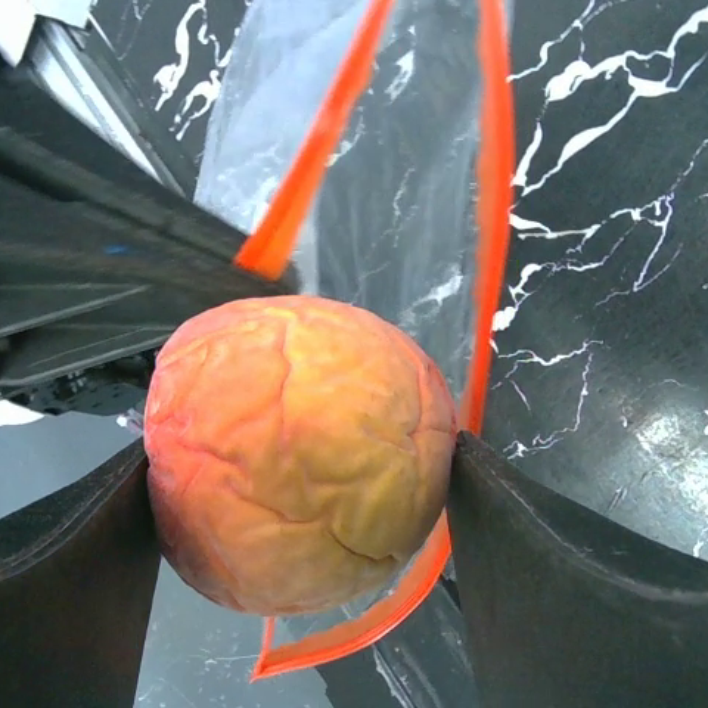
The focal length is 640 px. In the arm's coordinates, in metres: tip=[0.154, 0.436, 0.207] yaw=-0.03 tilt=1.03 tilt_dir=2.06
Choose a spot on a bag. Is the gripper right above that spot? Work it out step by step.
Bag: pixel (378, 146)
Spot straight below the gripper: (567, 388)
Error right in the image ≈ -0.100 m
Error up in the image ≈ 0.129 m
Image right, in the arm's axes = (cos(yaw), sin(yaw)) = (cos(-0.03), sin(-0.03)) = (1.000, -0.030)
Image up, in the arm's axes = (-sin(yaw), cos(yaw)) = (0.030, 1.000)
Move = error right · image right + error up · image up = -0.100 · (1.000, -0.030) + 0.129 · (0.030, 1.000) = (-0.096, 0.132) m
New position = tip + move = (0.154, 0.436) + (-0.096, 0.132) = (0.058, 0.568) m
Distance to move = √((-0.096)² + 0.132²) = 0.163 m
Lined up (within 0.02 m)? 0.163 ≥ 0.02, so no
